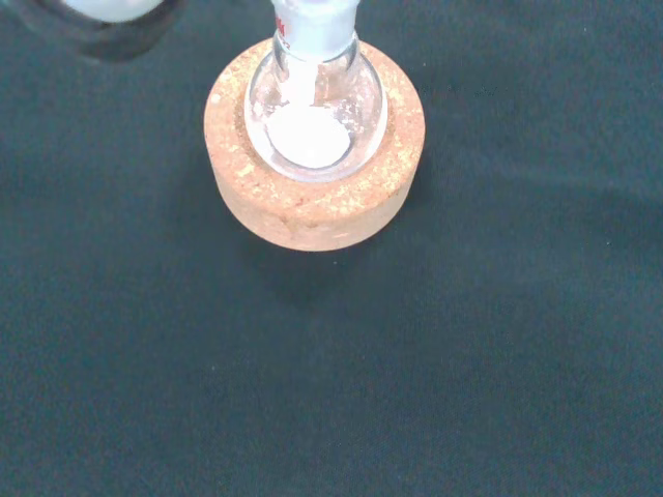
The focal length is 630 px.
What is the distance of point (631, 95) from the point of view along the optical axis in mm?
272

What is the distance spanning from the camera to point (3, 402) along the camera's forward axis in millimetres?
211

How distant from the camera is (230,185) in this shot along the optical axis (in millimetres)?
216

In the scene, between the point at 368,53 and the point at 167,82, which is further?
the point at 167,82

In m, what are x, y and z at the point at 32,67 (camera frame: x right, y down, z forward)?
(-0.123, -0.074, 0.260)

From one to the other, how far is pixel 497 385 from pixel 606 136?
11.7 cm

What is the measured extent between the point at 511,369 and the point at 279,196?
10.2cm

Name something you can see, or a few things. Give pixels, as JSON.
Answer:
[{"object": "small round glass flask", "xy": [313, 109]}]

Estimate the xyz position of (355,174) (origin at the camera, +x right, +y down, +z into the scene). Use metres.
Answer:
(0.007, -0.026, 0.218)

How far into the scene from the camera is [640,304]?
237mm

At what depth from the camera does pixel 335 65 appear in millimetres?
190

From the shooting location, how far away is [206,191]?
24.4cm

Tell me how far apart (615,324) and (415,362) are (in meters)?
0.076

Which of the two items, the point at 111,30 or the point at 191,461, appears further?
the point at 111,30

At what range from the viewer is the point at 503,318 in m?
0.232

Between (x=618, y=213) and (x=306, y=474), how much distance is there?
0.155 meters

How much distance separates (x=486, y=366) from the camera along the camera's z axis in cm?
22.5

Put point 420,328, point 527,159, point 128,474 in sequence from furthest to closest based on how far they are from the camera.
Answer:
point 527,159 → point 420,328 → point 128,474
